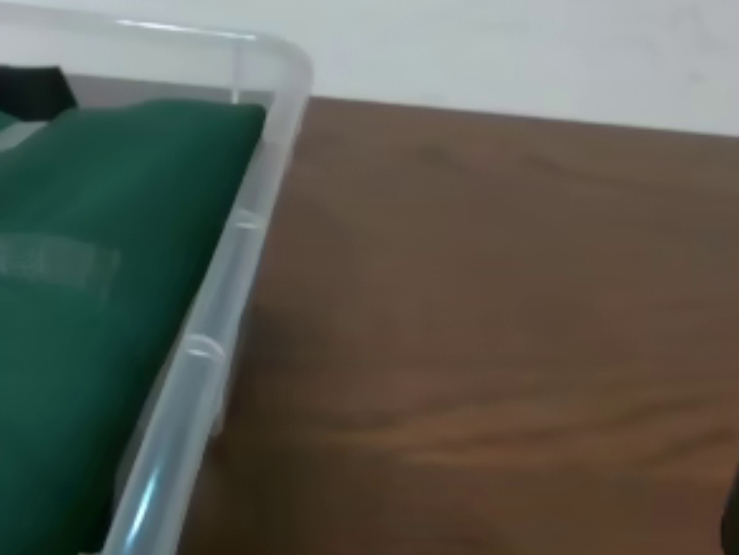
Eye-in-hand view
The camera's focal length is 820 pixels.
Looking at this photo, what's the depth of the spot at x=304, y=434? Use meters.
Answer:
Approximately 0.334 meters.
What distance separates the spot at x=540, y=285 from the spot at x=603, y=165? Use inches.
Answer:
Approximately 6.6 inches.
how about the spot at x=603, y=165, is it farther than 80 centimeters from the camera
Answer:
No.
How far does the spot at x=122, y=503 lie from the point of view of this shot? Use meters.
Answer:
Approximately 0.146 meters.
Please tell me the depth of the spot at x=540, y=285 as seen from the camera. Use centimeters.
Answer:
Approximately 44.4 centimeters.
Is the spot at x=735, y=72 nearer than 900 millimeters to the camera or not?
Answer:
Yes.
